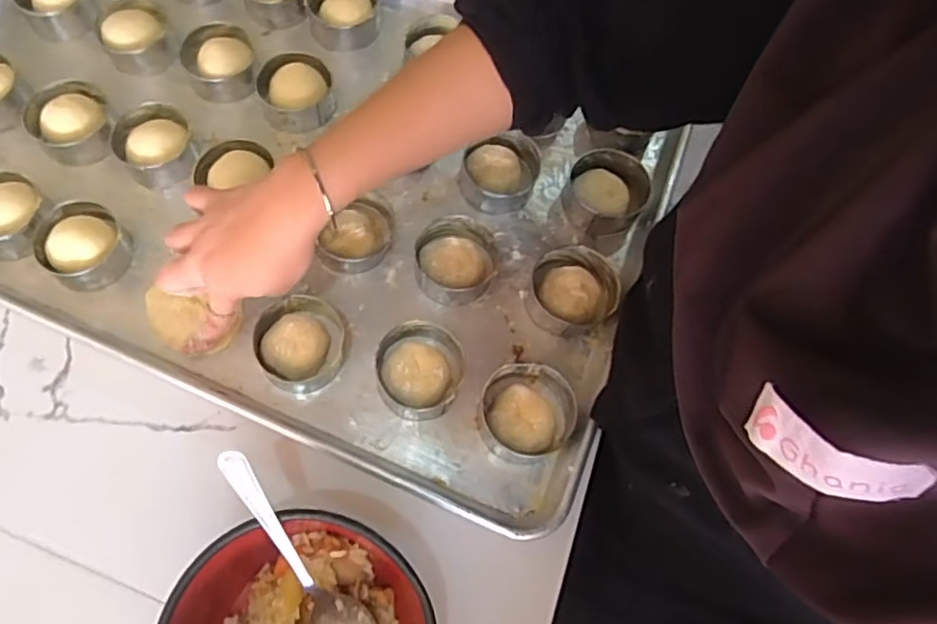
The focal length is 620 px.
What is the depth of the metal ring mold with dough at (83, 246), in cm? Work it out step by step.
Edge pixels: (33, 246), (133, 246)
True span ≈ 7.5 cm
Apparent span = 133 - 33 = 100 px
Depth = focal length · true span / apparent span = 620 · 7.5 / 100 = 46.5 cm
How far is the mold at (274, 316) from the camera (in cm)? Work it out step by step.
Edge pixels: (302, 294), (302, 396)
True span ≈ 7.3 cm
Apparent span = 396 - 294 = 102 px
Depth = focal length · true span / apparent span = 620 · 7.3 / 102 = 44.4 cm
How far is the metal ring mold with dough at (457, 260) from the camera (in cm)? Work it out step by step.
Edge pixels: (456, 215), (456, 305)
True span ≈ 6.8 cm
Apparent span = 305 - 215 = 90 px
Depth = focal length · true span / apparent span = 620 · 6.8 / 90 = 46.8 cm
